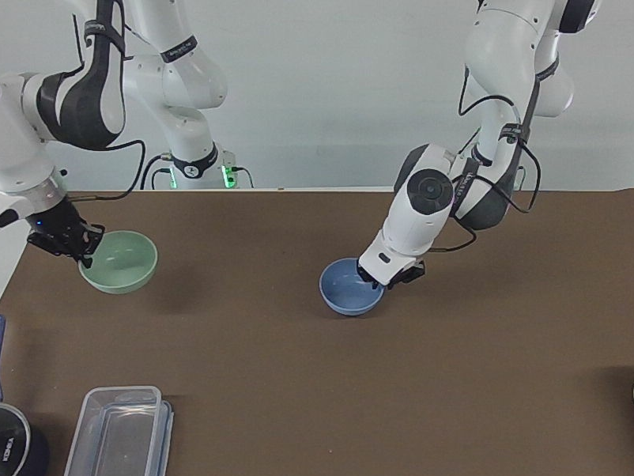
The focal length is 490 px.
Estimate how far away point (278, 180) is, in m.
2.034
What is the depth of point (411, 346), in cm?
99.2
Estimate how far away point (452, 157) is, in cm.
77.0
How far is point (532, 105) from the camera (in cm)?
75.8
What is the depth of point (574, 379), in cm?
95.4
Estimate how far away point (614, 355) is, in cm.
99.0
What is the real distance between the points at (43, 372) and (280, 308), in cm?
47.2
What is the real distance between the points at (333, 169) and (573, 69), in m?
0.941
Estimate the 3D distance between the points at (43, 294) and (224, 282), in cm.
38.6
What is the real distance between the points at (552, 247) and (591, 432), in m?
0.442
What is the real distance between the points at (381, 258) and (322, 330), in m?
0.270
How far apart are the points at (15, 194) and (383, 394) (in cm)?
68.4
